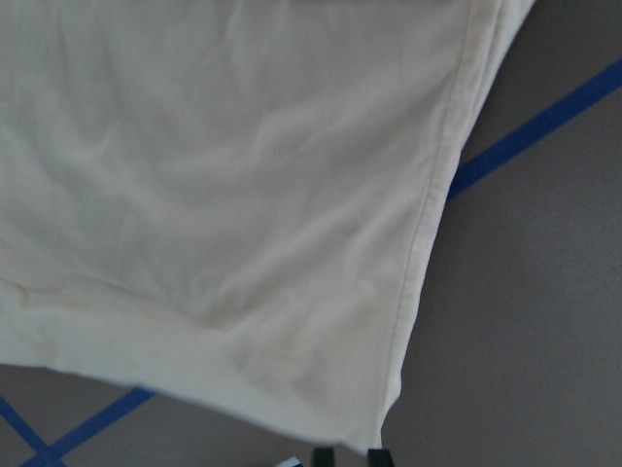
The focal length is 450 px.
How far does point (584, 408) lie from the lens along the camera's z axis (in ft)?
0.74

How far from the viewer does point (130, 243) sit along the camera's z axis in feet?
0.76

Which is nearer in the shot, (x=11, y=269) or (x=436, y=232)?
(x=436, y=232)

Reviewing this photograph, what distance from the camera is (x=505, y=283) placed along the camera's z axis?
0.21 m

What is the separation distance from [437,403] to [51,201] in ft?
0.74

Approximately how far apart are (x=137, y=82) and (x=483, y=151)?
0.16 meters

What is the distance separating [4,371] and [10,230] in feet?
0.30

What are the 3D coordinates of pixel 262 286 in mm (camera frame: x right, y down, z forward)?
(-25, 28, 227)

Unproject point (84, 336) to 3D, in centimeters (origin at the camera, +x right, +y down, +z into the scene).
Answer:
(-12.3, 5.6, 24.2)

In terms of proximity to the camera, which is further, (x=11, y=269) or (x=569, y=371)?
(x=11, y=269)

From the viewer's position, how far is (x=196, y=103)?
0.691ft

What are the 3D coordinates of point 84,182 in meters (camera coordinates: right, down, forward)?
(-0.115, -0.025, 0.227)

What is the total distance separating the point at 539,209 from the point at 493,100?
5.4cm

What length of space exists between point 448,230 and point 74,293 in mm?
198

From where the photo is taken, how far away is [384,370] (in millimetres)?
221

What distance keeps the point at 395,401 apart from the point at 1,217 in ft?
0.75

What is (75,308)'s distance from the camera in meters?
0.24

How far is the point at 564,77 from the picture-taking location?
0.19 m

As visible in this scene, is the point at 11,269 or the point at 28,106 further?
the point at 11,269

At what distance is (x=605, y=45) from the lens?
0.19m

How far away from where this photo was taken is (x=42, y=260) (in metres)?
0.24
